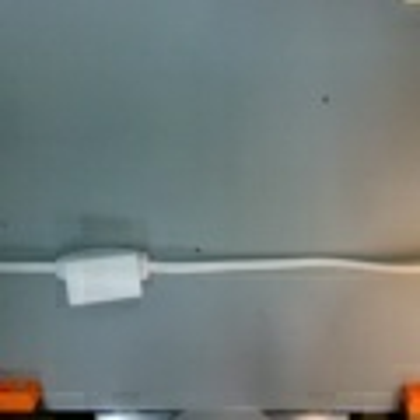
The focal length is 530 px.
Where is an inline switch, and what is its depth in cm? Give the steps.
Position in the image: (103, 278)
Edges: (101, 250), (101, 302)
Span in pixels = 302 − 250 = 52 px
True span ≈ 3.4 cm
Depth = focal length × true span ÷ span in pixels = 530 × 3.4 ÷ 52 = 34.7 cm
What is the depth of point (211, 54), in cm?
30.2
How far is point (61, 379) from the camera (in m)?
0.385
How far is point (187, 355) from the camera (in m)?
0.376
